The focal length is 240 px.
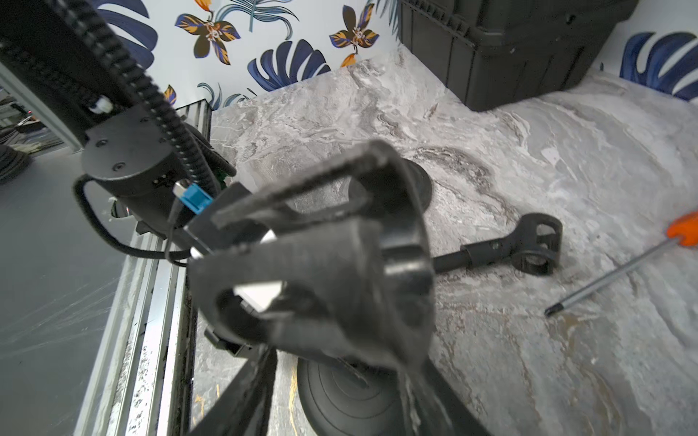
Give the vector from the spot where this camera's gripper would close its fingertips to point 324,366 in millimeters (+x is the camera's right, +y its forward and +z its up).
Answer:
(-13, 123, -76)

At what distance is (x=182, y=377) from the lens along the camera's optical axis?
0.798ft

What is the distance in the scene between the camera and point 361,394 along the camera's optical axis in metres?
0.202

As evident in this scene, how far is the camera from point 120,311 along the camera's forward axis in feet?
0.945

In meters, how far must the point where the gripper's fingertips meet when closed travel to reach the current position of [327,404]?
0.145

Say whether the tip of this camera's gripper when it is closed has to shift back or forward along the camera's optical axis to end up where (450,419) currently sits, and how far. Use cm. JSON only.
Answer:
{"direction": "back", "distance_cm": 3.7}

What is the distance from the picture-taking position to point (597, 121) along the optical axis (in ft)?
1.170

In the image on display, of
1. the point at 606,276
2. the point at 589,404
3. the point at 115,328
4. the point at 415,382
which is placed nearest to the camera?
the point at 415,382

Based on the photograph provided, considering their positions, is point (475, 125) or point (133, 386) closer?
point (133, 386)

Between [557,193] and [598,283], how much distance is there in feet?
0.372

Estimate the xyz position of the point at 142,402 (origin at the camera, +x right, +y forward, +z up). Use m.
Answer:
(-0.184, 0.229, -0.165)

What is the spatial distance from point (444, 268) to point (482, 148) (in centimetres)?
20.7

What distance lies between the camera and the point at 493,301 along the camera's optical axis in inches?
9.10

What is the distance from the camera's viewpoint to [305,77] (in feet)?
2.221

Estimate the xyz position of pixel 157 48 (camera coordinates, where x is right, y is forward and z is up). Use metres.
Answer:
(-0.395, 0.533, 0.337)

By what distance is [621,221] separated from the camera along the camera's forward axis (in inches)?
10.24

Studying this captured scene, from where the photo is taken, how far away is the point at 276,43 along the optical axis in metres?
0.607

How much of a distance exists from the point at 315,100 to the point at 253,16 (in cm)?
23.8

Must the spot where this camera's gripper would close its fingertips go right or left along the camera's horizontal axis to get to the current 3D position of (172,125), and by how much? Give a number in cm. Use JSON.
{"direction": "left", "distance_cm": 7.6}

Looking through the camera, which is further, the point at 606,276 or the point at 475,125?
the point at 475,125

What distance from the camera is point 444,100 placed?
454 mm

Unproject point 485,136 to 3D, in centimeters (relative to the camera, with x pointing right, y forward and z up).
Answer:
(22.6, 37.5, 11.2)

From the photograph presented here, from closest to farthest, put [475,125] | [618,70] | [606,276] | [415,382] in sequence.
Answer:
[415,382]
[606,276]
[475,125]
[618,70]

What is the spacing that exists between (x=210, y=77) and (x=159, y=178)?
580mm

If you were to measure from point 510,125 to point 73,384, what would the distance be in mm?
626

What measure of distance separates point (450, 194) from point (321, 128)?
266 millimetres

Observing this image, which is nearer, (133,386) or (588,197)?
(133,386)
